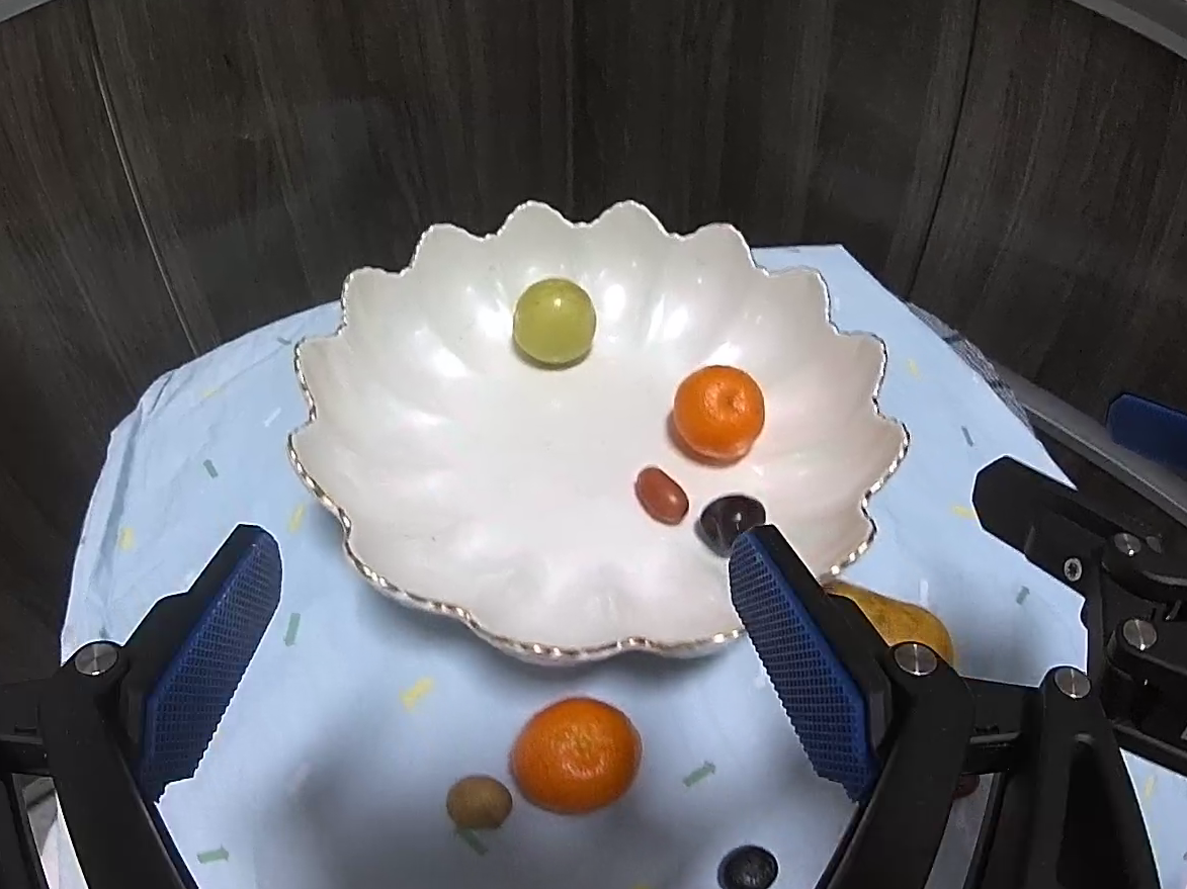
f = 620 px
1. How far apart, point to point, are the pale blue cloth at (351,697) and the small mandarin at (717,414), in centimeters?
It's about 21 cm.
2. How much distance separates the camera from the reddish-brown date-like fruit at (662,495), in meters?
It's roughly 0.27 m from the lens.
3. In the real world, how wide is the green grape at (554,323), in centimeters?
Somewhere near 5 cm.
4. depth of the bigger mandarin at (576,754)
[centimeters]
18 cm from the camera.
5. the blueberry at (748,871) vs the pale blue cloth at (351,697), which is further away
Looks like the pale blue cloth.
